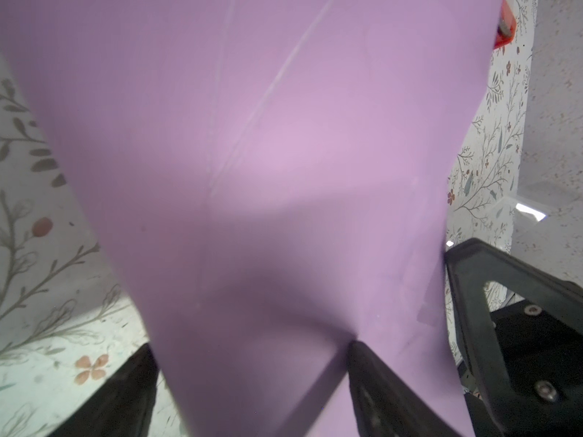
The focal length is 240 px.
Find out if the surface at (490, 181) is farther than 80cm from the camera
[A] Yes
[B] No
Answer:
B
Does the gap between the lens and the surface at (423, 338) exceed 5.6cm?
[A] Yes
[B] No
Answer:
A
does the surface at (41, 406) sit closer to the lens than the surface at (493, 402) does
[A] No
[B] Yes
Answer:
B
